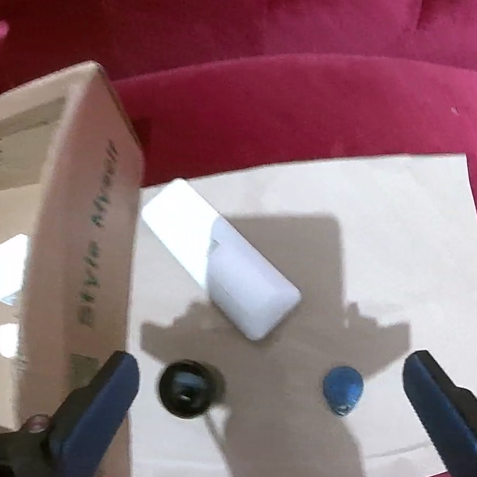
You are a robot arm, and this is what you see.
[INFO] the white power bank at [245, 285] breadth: 4.4 cm
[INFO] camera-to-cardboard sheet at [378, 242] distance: 23.7 cm
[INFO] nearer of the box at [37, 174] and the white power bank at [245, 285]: the white power bank
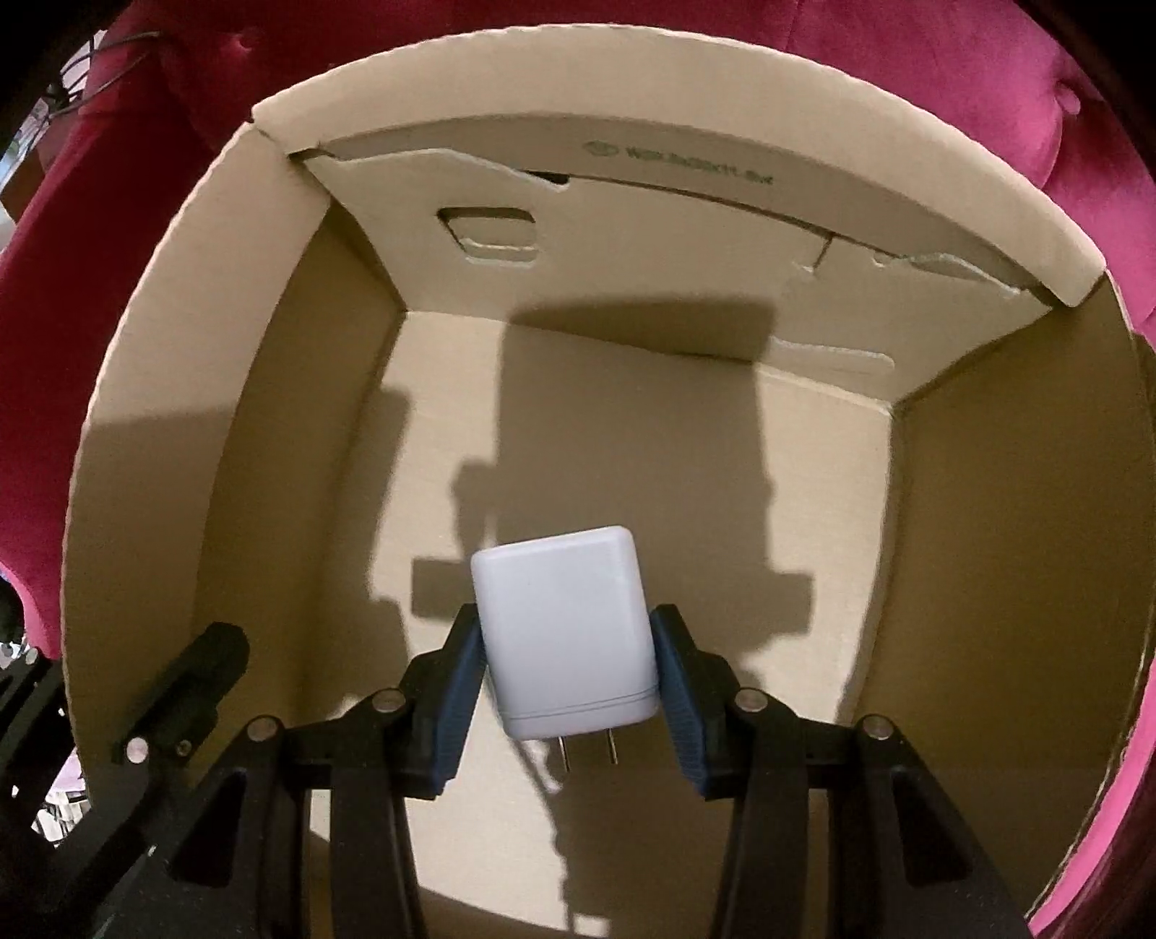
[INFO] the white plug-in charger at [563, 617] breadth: 4.1 cm
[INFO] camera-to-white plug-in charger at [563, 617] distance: 10.5 cm
